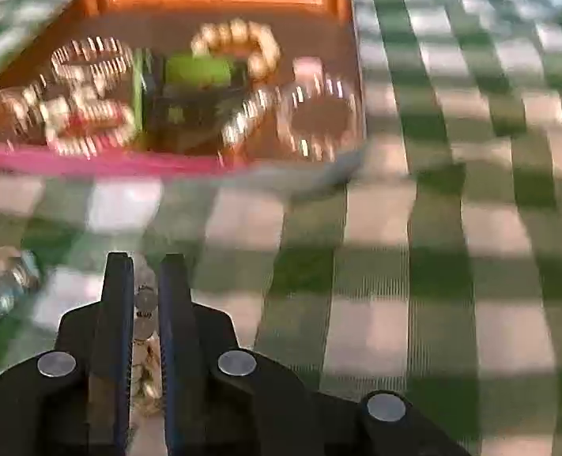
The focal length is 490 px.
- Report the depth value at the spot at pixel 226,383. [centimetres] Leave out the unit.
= 7.9
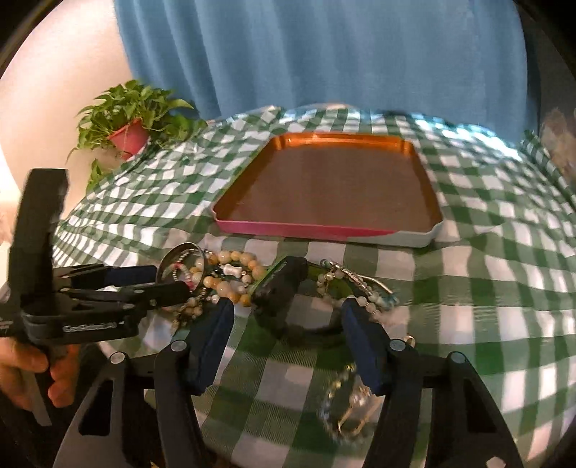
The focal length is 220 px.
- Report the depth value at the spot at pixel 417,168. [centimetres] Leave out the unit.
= 26.0
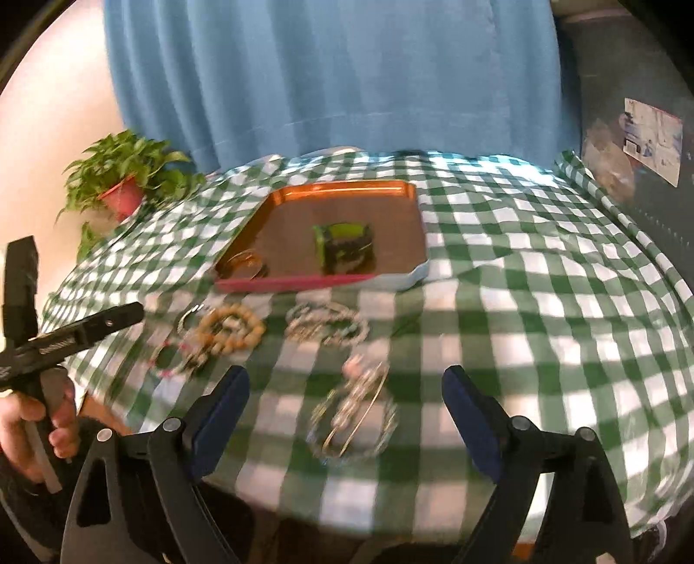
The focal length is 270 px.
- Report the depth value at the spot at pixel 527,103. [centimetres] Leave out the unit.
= 34.2
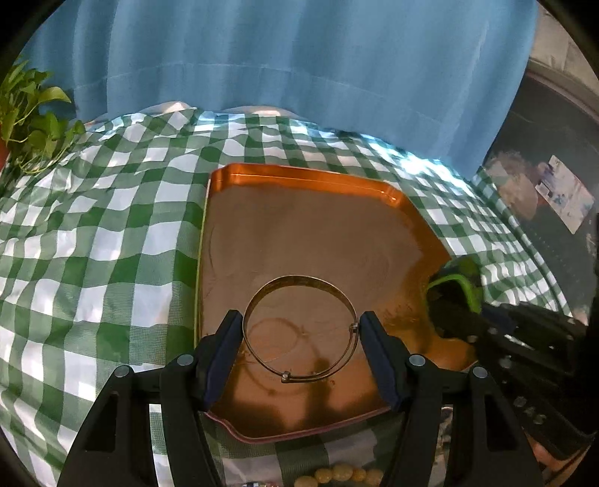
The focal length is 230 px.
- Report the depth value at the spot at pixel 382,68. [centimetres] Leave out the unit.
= 28.7
